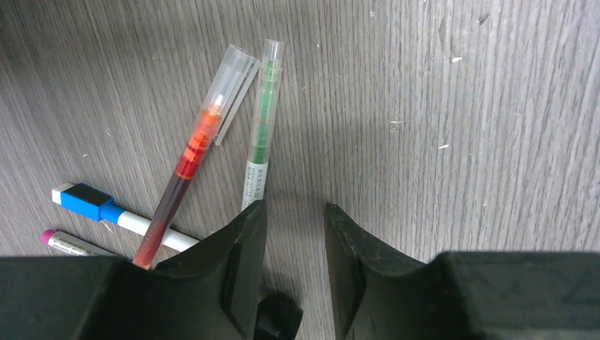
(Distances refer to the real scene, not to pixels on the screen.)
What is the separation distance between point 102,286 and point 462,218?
14.4 cm

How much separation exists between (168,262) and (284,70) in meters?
0.09

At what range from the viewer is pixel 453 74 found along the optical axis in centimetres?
11.8

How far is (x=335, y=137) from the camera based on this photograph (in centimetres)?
13.8

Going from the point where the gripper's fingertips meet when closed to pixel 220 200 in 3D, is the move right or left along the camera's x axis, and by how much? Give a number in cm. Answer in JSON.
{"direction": "left", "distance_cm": 4.0}

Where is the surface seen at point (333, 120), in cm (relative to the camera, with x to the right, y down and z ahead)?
(1.5, -2.2, 13.5)

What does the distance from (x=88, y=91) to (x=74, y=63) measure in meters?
0.01

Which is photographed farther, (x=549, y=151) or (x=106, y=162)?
(x=106, y=162)

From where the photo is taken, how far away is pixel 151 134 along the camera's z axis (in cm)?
15.9

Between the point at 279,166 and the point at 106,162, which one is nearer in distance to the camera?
the point at 279,166

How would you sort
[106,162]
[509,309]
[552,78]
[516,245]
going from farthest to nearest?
[106,162]
[516,245]
[552,78]
[509,309]

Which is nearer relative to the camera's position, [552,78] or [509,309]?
[509,309]

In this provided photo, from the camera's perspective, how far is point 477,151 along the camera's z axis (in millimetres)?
127

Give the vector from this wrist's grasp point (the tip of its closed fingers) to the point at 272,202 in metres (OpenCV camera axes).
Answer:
(-0.011, -0.002, 0.009)

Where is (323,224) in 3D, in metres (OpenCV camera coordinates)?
(0.012, 0.028, 0.157)

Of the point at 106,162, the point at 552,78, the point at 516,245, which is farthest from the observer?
the point at 106,162

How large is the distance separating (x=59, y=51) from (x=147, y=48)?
52 mm

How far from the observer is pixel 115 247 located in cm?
19.8

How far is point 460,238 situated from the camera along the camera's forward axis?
5.63 inches

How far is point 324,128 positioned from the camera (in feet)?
0.45

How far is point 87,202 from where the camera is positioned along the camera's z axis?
6.79 inches

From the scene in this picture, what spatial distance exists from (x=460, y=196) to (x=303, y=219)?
0.07 meters

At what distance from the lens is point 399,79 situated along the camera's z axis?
0.12 meters

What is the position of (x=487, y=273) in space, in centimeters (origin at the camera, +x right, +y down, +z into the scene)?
(2.0, 1.1, 3.3)

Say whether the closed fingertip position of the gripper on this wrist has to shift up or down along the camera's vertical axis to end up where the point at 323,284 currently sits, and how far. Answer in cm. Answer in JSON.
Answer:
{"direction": "down", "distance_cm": 4.5}

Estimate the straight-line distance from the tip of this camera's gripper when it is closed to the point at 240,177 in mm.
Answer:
32

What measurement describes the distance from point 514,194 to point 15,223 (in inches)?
11.97
